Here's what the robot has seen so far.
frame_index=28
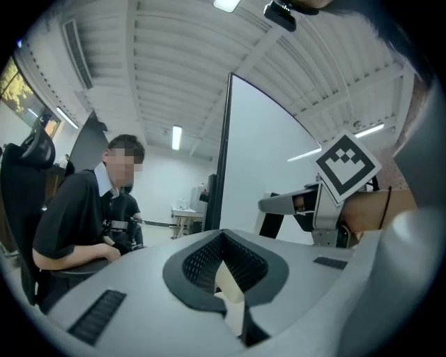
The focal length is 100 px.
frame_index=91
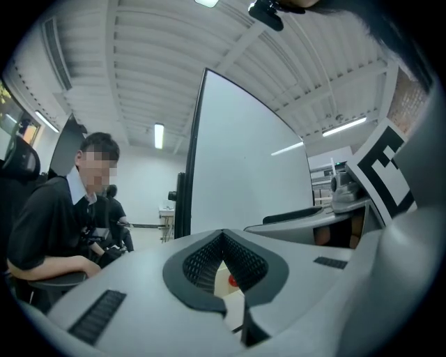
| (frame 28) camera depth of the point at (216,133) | 11 feet. |
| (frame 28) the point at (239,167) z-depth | 1 foot. |
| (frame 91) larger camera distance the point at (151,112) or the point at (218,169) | The point at (151,112). |
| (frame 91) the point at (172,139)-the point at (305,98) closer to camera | The point at (305,98). |
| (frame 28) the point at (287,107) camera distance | 7 feet. |
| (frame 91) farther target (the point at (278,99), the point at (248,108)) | The point at (278,99). |
